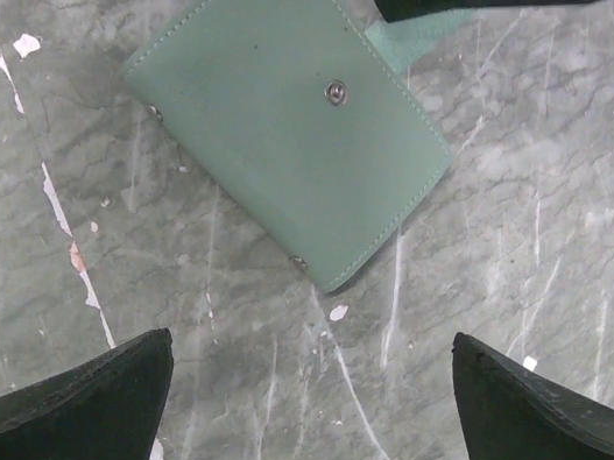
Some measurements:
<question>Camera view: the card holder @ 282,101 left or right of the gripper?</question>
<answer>left</answer>
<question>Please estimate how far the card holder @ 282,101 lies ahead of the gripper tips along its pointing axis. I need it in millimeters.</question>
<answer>78 mm</answer>
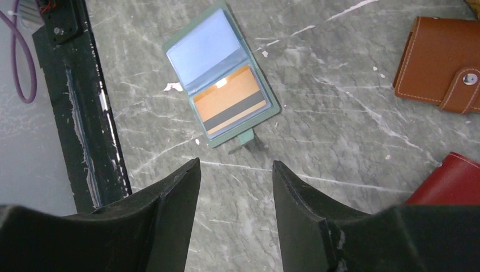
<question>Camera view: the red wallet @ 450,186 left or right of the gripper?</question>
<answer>right</answer>
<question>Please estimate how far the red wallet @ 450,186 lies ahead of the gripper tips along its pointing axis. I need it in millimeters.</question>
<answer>25 mm</answer>
